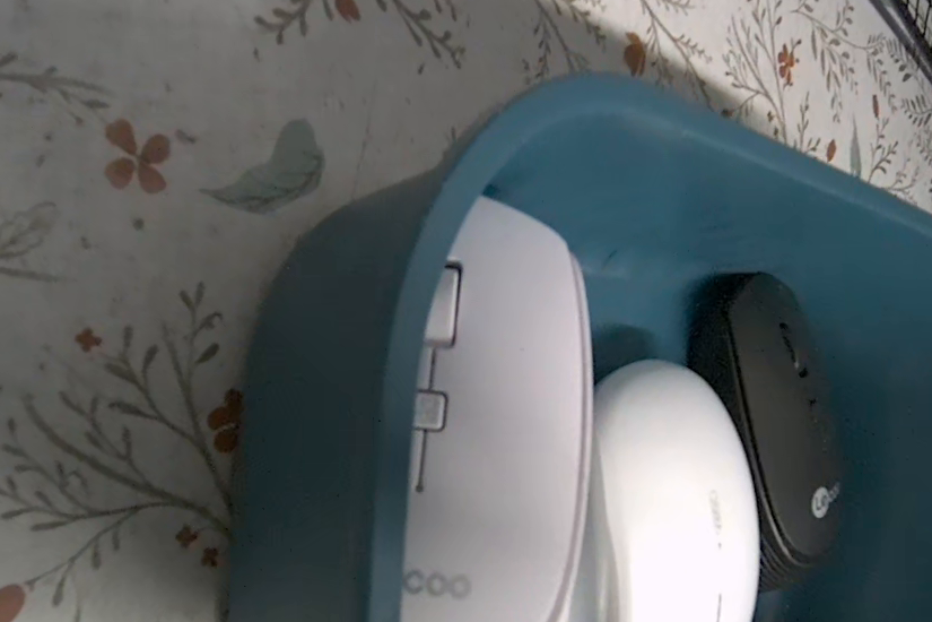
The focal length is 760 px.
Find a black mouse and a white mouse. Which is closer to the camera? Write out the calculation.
Black mouse: at (754, 353), depth ≈ 23.4 cm
White mouse: at (671, 471), depth ≈ 19.5 cm
Compare the depths: 19.5 < 23.4
Closer to the camera: white mouse
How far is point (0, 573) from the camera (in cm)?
12.5
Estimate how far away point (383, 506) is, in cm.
9.2
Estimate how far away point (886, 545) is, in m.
0.261
